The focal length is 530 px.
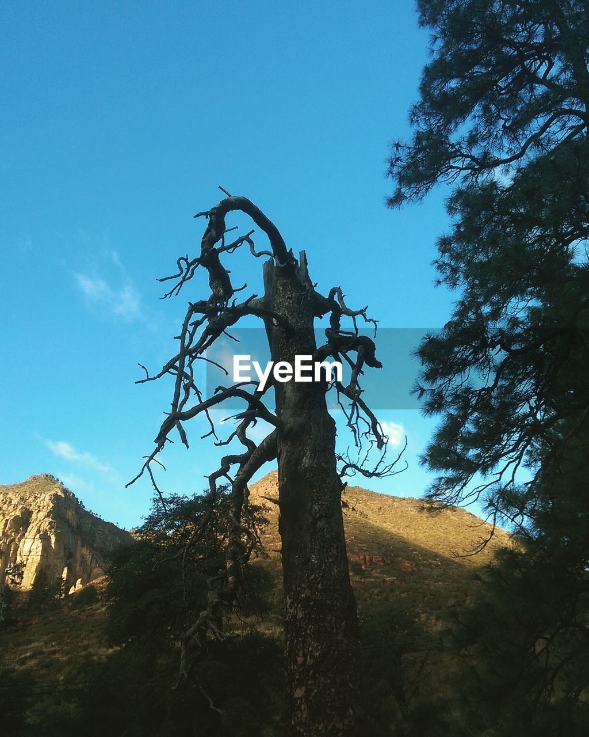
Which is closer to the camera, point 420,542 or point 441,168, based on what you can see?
point 441,168

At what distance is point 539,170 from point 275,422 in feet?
11.0

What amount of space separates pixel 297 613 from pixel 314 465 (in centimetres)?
117

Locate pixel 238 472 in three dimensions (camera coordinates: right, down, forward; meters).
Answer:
(-0.56, 1.03, 5.25)

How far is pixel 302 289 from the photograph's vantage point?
5.96m

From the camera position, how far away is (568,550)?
16.2 feet

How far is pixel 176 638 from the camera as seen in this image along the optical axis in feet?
49.3

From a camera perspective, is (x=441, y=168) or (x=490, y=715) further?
(x=441, y=168)

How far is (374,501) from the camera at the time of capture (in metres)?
59.2

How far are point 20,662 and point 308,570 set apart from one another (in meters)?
23.2

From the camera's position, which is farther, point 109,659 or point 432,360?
point 109,659

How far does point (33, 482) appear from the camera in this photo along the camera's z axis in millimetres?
65312

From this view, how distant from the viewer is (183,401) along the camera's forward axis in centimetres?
445

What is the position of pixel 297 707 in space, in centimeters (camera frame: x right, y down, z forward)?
(2, 234, 367)

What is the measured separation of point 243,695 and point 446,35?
14.5m

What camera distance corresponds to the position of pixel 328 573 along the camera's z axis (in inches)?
160

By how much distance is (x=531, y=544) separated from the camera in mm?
5273

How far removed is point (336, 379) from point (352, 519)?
145 ft

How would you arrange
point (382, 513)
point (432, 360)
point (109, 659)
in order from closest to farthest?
point (432, 360), point (109, 659), point (382, 513)

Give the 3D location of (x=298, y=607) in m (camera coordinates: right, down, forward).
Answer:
(0.03, 1.80, 3.99)

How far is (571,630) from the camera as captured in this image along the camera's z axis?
15.6 ft

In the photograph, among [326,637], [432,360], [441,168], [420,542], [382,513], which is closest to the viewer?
[326,637]

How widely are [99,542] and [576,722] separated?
65.0m
